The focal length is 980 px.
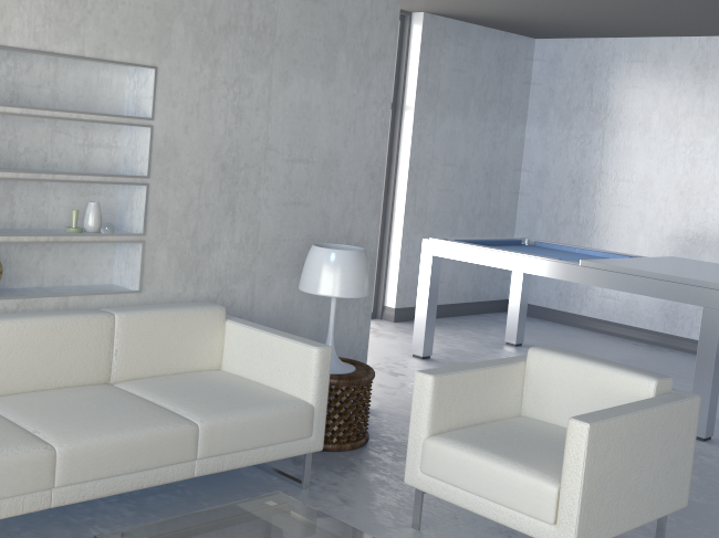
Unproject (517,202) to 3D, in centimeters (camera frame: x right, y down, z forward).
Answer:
(144, -61, 900)

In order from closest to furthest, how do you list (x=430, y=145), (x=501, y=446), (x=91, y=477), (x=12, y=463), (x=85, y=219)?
(x=12, y=463)
(x=91, y=477)
(x=501, y=446)
(x=85, y=219)
(x=430, y=145)

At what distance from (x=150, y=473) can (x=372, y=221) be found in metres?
2.21

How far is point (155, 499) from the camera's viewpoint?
12.3 ft

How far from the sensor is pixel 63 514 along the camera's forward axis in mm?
3539

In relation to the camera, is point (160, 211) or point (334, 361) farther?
point (334, 361)

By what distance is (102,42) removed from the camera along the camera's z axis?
396cm

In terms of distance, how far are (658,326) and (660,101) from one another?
184 cm

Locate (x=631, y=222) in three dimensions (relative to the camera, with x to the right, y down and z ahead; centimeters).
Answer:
(226, -39, 823)

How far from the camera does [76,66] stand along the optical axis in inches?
162

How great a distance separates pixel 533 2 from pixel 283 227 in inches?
118

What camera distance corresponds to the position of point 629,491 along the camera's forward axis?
346 cm

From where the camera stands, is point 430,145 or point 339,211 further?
point 430,145

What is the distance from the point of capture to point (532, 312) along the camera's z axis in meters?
8.93

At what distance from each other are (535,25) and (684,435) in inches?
197

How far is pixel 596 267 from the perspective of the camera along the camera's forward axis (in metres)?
5.77

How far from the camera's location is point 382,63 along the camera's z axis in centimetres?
514

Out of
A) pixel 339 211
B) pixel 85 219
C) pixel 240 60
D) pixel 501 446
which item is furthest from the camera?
pixel 339 211

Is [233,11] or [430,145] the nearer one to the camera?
[233,11]

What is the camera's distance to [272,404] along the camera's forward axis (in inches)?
152

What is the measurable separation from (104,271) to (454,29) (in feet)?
14.9

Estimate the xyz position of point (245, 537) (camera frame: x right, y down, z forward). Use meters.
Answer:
(-0.35, 0.82, 3.03)

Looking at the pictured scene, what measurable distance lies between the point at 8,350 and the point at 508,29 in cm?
584
